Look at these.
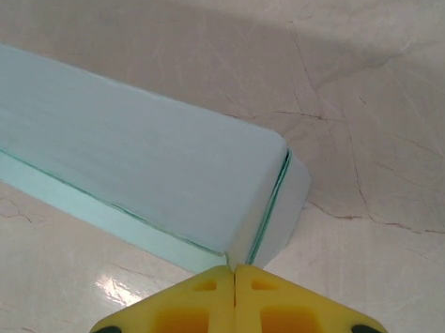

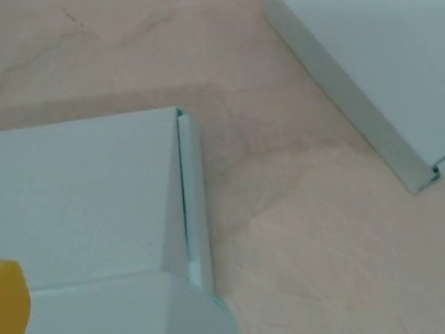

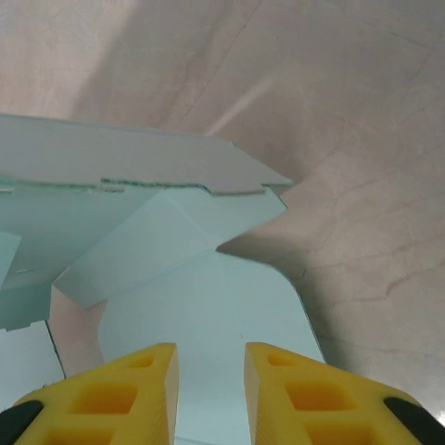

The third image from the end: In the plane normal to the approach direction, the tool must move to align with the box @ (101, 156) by 34 millimeters to the left and 28 millimeters up.
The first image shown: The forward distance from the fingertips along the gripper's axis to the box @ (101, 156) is 17 millimeters.
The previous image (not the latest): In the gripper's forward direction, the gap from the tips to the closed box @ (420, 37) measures 185 millimeters.
